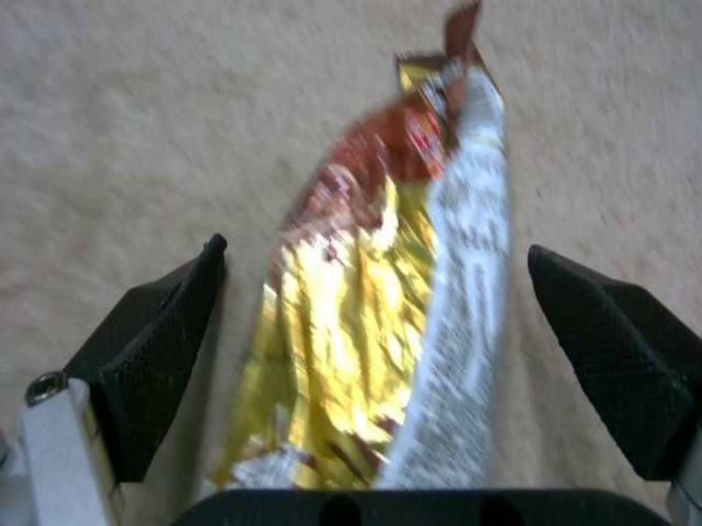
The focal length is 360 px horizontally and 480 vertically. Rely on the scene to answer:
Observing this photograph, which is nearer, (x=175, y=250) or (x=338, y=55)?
(x=175, y=250)

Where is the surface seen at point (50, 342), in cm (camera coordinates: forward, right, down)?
(11.3, -9.8, 1.9)

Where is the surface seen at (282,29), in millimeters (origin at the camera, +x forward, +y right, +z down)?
(179, -36, -90)

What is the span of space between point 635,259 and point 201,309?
17.4 centimetres

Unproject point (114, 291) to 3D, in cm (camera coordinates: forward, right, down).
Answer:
(12.1, -8.3, 0.7)

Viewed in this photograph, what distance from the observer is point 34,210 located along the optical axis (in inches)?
5.05

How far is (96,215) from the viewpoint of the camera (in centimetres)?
13.0

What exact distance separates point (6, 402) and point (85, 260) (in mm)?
38

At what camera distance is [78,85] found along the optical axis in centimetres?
15.2

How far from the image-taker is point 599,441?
0.123 m

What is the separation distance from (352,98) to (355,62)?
20 mm

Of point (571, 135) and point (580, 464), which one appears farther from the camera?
point (571, 135)

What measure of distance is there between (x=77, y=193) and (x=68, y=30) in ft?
0.244

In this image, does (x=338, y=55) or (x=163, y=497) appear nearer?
(x=163, y=497)

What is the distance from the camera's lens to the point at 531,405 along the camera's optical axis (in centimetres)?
12.6

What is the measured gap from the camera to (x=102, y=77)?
155 millimetres

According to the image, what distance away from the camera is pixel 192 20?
0.572 feet

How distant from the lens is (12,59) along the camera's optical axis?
153mm

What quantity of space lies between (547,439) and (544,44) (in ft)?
0.535

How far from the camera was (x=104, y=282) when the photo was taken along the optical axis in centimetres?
12.2
